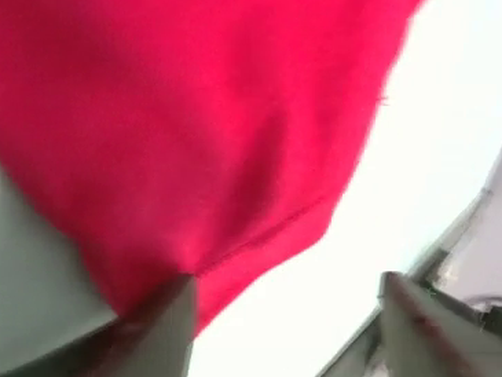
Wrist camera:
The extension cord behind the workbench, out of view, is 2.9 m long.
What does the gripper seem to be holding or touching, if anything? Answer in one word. Cloth
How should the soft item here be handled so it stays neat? Grip an edge and move it slowly.
Is the red cloth at (165, 65) left or right of the gripper, and by how much in centimetres? Left by 2.1 cm.
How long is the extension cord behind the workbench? The extension cord is 2.9 m long.
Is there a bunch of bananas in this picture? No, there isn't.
